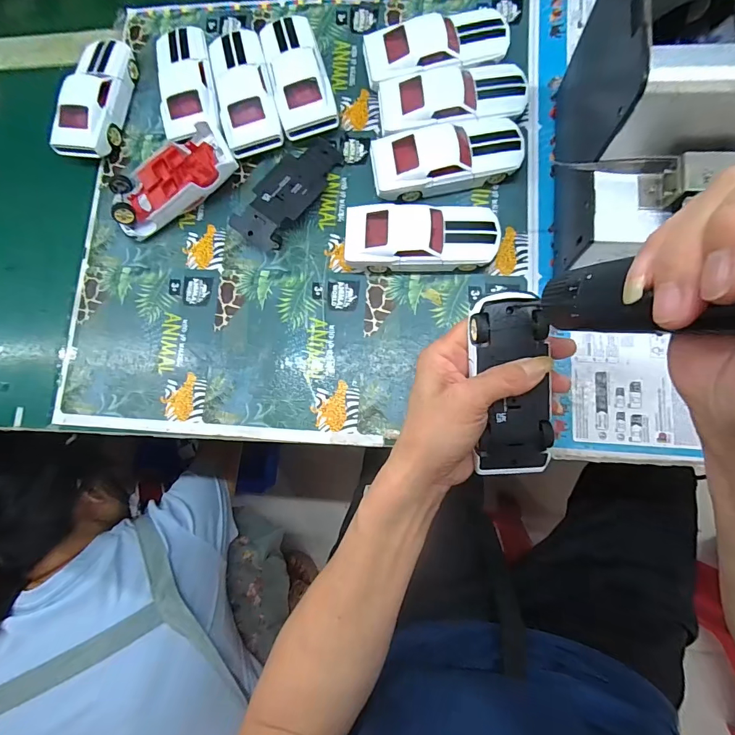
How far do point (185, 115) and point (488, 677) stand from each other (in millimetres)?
587

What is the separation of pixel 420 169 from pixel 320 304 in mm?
145

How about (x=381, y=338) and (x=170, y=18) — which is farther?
(x=170, y=18)

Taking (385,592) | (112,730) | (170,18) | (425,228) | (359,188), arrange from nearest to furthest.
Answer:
1. (385,592)
2. (425,228)
3. (359,188)
4. (170,18)
5. (112,730)

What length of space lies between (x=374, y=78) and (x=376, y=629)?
0.468 metres

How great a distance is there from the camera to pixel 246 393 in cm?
35.8

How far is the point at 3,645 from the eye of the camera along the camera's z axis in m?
0.486

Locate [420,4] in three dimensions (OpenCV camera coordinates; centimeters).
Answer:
(5.3, -36.4, 40.1)

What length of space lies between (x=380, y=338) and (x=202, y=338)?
0.166 metres

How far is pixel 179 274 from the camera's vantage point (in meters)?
0.383

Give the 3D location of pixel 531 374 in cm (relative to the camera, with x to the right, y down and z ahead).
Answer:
(10.8, 0.5, 26.3)

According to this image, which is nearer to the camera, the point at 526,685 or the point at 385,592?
the point at 385,592

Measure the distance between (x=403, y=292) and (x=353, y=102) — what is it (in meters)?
0.202

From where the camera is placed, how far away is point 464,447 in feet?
0.849

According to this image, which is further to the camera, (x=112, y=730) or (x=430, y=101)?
(x=112, y=730)

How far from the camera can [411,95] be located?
35.4 centimetres

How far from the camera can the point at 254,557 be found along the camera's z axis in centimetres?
72.4

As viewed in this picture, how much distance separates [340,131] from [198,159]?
0.136 metres

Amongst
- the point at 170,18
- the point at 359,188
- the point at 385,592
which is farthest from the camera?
the point at 170,18

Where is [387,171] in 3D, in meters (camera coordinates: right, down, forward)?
(0.017, -0.171, 0.348)

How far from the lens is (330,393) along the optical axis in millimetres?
350

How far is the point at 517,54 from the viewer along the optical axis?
384 millimetres

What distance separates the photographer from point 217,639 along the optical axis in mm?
570
